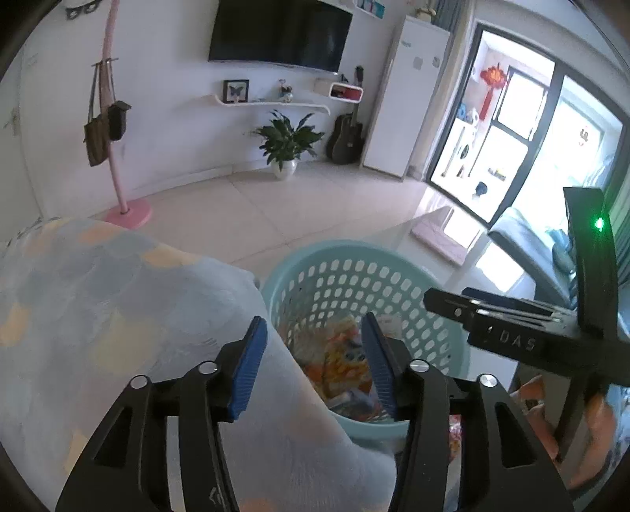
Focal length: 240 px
Question: Camera distance of the pale patterned cloth at [118, 295]? Answer in a sentence.
Answer: The pale patterned cloth at [118, 295] sits 12.7 cm from the camera.

Question: Need to know if pixel [126, 361] is further from the camera than pixel [180, 119].
Answer: No

Question: how far is the pale patterned cloth at [118, 295] from pixel [436, 293] in real life
Answer in a sentence.
Answer: Pixel [436, 293] and the pale patterned cloth at [118, 295] are 22.3 cm apart.

Question: Camera distance of pixel [493, 268]? Answer in a sentence.
Answer: Pixel [493, 268] appears at a camera distance of 85.1 cm.

